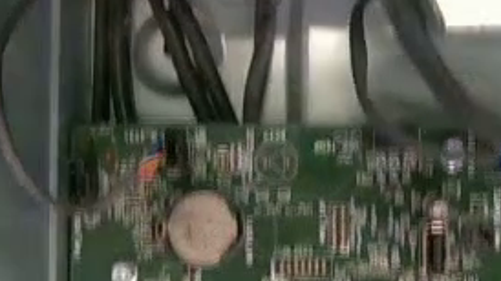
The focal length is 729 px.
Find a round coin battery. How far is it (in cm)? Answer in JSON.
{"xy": [201, 229], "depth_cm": 20.4}
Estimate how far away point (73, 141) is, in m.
0.208
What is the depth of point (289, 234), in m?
0.209
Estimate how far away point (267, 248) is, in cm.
20.9
